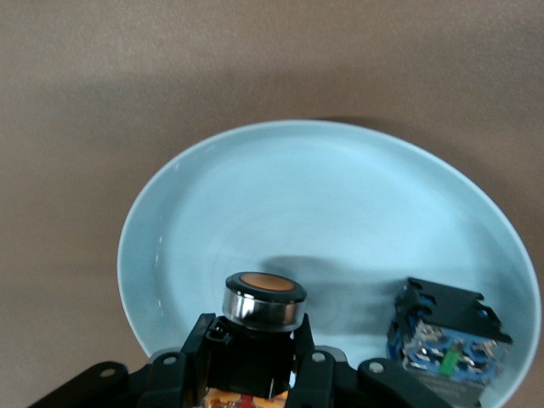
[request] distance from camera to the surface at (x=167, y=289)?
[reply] 17.9 cm
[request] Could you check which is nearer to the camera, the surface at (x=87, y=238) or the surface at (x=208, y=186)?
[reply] the surface at (x=208, y=186)
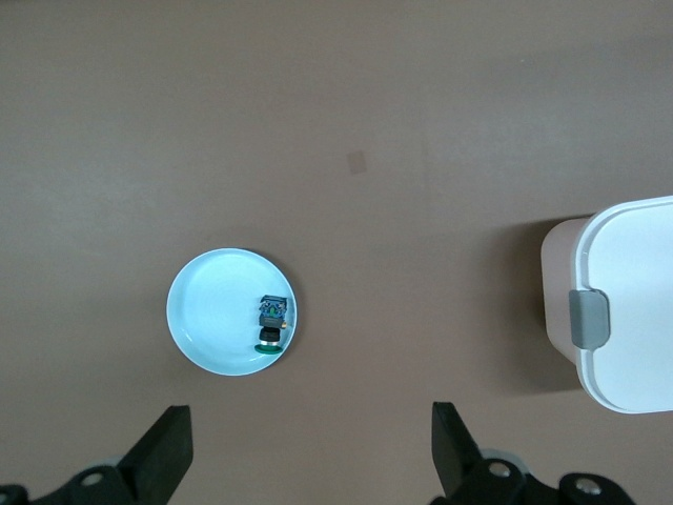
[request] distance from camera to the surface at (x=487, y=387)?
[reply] 60.1 cm
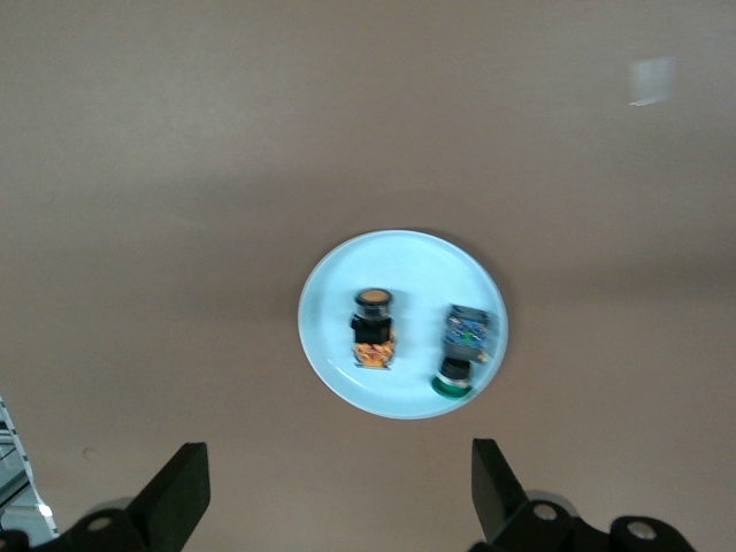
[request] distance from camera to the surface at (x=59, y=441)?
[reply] 53.8 cm
